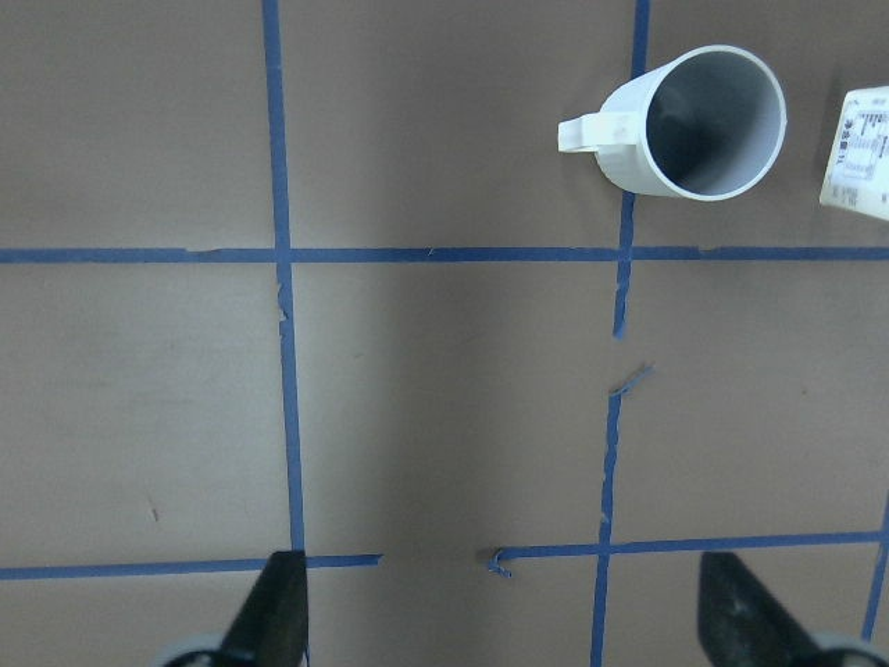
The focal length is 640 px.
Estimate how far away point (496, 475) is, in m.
0.496
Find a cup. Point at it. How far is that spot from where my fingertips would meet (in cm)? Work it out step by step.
Where the fingertips would meet: pixel (498, 566), depth ≈ 16.0 cm
Cup: pixel (692, 131), depth ≈ 44.0 cm
Forward = object depth − fingertip depth = 44.0 − 16.0 = 28.0 cm
Right of the fingertips ≈ 15.4 cm
Down from the fingertips ≈ -19.6 cm
Distance = √(forward² + right² + down²) = √(28.0² + 15.4² + (-19.6)²) = 37.5 cm
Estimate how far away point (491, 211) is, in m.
0.448
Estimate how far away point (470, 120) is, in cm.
43.3
